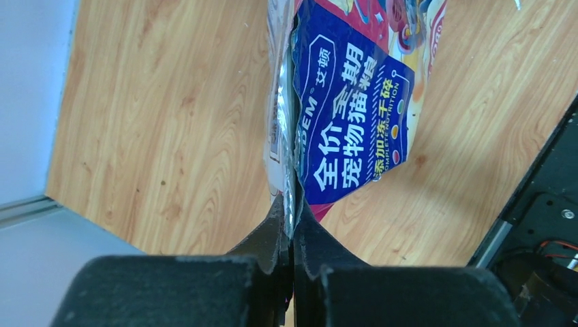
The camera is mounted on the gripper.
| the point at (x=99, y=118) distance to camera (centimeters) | 50.9 |
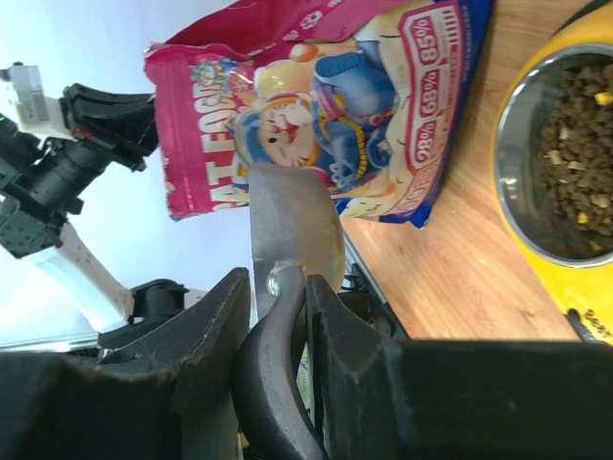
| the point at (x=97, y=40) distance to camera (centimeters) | 73.3 |
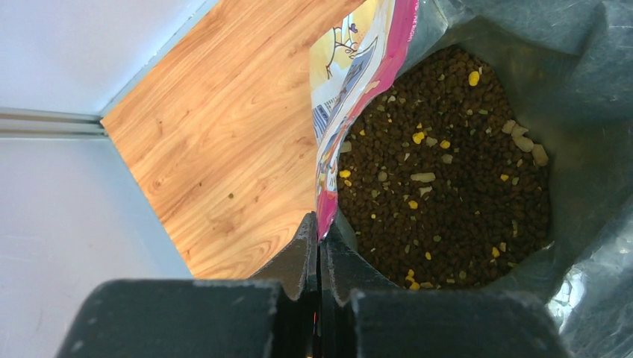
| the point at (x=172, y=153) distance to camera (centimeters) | 51.4 |
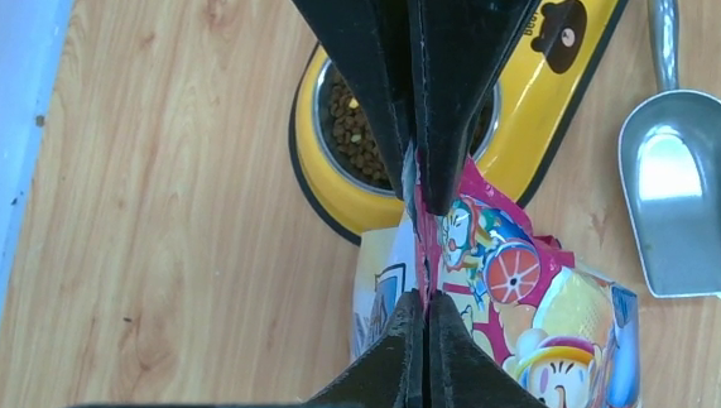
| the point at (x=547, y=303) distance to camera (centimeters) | 18.1 |
